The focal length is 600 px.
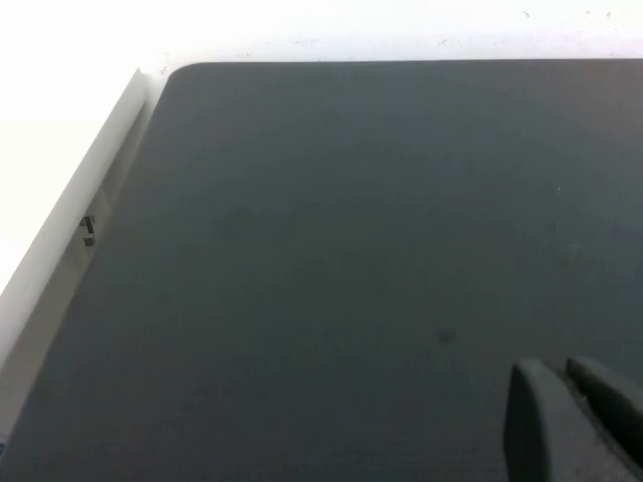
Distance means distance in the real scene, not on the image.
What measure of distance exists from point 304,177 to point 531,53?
28.6 centimetres

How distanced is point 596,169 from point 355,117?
17.1 centimetres

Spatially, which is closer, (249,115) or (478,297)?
(478,297)

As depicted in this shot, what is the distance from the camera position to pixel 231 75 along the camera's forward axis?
52.2 centimetres

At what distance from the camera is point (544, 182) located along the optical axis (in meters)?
0.386

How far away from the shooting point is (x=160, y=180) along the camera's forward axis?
40.2 cm

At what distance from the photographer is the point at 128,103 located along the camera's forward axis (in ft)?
1.625

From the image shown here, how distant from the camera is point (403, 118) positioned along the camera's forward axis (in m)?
0.455

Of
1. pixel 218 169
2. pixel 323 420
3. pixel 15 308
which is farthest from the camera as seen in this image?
pixel 218 169

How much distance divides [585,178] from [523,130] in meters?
0.067

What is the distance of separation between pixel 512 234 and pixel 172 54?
1.183 ft

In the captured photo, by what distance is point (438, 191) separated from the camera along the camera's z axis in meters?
0.382

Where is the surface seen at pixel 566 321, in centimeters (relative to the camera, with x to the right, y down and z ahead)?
(12.1, 3.5, 29.7)

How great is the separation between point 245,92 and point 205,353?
271 millimetres

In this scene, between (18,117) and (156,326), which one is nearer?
(156,326)

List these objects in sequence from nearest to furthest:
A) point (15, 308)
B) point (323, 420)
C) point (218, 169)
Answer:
point (323, 420)
point (15, 308)
point (218, 169)

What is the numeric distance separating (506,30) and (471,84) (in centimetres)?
9.0

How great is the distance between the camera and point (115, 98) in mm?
484

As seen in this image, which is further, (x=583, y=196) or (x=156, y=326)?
(x=583, y=196)

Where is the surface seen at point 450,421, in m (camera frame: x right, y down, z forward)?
(0.056, 0.073, 0.258)

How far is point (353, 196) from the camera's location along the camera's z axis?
38.2 centimetres

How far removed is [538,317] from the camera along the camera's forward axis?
300 millimetres

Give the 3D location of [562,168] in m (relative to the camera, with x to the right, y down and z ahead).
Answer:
(0.159, -0.053, 0.398)
